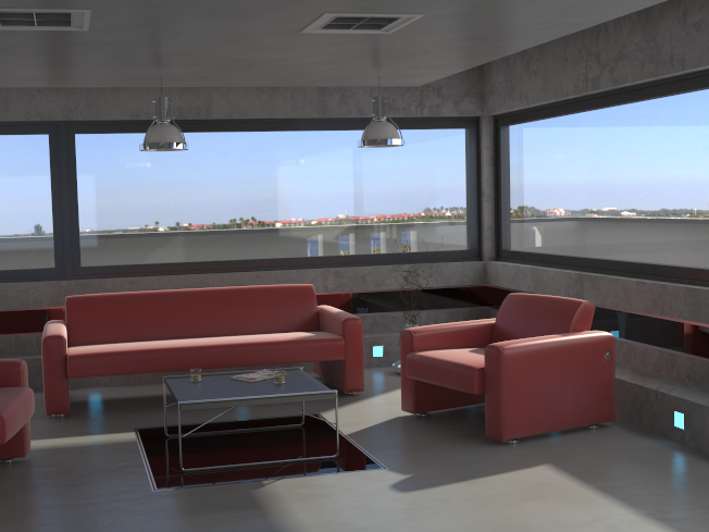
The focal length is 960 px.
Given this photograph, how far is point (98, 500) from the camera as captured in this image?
5318mm

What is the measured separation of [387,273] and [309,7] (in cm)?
507

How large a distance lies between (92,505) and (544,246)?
212 inches

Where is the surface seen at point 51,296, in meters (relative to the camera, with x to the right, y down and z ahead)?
(-2.83, 0.28, 8.86)

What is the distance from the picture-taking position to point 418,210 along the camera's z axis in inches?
395

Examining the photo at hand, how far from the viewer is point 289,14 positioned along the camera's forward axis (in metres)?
5.16

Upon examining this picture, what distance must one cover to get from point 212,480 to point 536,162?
5013 mm

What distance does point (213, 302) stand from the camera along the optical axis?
8.49 metres

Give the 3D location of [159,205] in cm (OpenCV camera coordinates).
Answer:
(-189, -59, 925)

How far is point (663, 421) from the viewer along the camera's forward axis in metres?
6.59

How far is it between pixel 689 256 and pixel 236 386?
3.43m

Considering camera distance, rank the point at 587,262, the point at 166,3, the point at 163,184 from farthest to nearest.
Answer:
the point at 163,184
the point at 587,262
the point at 166,3

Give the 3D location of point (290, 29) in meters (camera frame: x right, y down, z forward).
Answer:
(-0.37, -1.38, 5.62)

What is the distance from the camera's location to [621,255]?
8.04m

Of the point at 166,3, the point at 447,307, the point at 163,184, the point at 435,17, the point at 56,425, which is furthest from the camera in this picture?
the point at 447,307

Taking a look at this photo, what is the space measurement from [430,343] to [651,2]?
298cm

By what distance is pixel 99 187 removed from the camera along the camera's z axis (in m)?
9.08

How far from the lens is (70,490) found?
5.53 metres

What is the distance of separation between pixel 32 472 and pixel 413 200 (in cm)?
525

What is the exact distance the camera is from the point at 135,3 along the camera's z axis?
4.71 meters

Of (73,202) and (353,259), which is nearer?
(73,202)

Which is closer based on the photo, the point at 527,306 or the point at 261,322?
the point at 527,306

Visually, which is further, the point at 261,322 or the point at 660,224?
the point at 261,322
